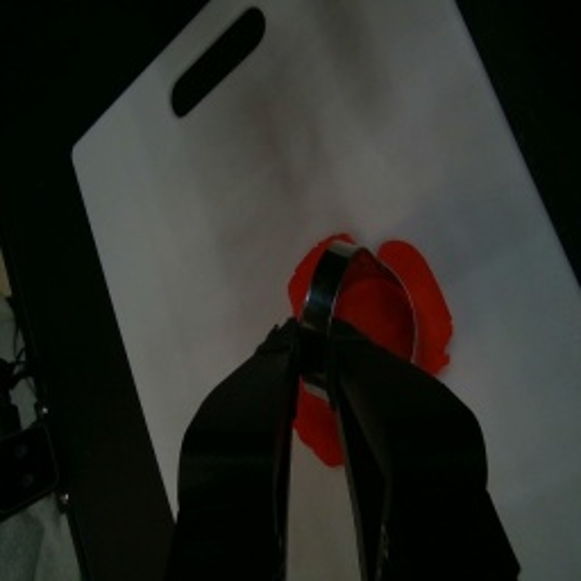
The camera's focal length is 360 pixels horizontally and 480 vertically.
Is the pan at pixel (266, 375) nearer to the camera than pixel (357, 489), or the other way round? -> The camera can't see the pan from here.
Find the distance between the white board at pixel (250, 205) and the camera. -> It's 23.8 cm away.
Need depth of pixel (137, 278) from the camera. -> It's 26.9 cm away.
Pixel (1, 368) is how far from pixel (307, 268)? -> About 27.7 cm, straight-line.
